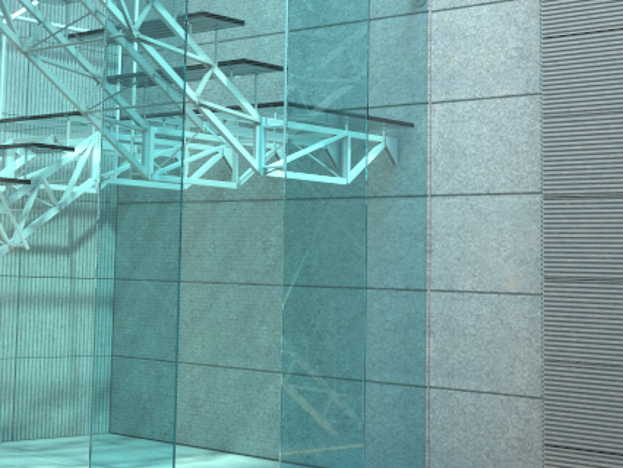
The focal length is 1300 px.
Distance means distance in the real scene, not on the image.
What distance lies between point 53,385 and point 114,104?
0.92 metres

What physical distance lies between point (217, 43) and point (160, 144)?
75 centimetres

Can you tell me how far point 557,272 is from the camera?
201 inches

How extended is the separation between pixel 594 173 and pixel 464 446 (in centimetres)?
129

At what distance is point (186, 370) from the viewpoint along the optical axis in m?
4.54

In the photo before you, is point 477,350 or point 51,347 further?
point 477,350

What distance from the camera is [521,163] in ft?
17.8

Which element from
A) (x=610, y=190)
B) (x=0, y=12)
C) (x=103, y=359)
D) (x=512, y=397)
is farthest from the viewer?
(x=512, y=397)

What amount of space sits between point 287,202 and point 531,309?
44.4 inches

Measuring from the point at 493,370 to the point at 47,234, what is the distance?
2.18 meters

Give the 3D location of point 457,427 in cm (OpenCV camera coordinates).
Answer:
(59, 79, 558)

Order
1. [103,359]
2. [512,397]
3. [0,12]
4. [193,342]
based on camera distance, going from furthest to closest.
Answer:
[512,397] → [193,342] → [103,359] → [0,12]

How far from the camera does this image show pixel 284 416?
194 inches

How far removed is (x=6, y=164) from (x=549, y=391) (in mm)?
2312

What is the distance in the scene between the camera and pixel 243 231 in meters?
4.77

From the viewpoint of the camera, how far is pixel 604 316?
4.98 meters

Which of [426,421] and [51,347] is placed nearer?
[51,347]

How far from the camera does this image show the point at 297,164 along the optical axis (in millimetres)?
4927

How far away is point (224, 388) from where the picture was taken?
4.69 meters

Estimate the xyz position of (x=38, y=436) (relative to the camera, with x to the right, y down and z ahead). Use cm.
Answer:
(-85, 63, 403)

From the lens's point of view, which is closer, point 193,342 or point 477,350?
point 193,342

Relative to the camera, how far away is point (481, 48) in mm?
5556

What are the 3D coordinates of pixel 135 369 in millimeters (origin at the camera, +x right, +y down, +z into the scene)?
(-553, 424, 4082)
